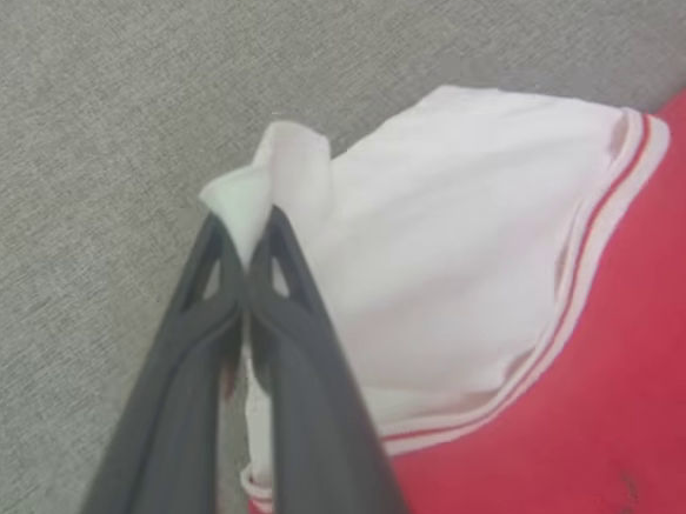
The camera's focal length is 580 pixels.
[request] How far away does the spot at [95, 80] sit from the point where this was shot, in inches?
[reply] 7.9in
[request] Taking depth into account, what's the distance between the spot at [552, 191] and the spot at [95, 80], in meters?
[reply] 0.168m
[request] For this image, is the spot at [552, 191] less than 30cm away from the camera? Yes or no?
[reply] yes
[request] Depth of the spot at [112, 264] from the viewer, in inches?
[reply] 7.2in
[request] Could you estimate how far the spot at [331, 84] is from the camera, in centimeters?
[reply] 20.8cm
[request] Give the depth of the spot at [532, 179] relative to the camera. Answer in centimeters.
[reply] 20.2cm
